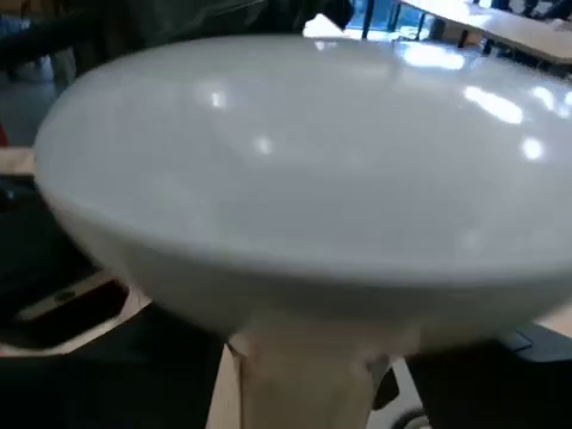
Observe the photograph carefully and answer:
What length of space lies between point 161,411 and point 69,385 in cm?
2.6

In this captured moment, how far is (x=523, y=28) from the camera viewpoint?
2579 mm

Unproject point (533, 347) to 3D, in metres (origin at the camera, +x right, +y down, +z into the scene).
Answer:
(0.039, 0.021, 0.061)

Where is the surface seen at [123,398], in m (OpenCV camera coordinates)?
(-0.020, 0.023, 0.047)

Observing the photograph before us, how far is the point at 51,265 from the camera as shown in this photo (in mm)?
110

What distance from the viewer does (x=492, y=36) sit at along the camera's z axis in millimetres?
2306

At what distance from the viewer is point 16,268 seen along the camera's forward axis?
105 mm

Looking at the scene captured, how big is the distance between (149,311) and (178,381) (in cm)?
1.5

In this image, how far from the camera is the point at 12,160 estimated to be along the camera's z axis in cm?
61.4

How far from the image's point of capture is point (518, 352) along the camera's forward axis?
59 mm

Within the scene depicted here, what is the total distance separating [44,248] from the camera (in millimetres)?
108

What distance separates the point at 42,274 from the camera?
4.33 inches

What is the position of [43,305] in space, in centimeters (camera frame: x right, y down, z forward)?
(-7.6, 2.8, 11.9)

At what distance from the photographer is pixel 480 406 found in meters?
0.07

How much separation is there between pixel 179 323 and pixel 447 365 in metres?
0.05
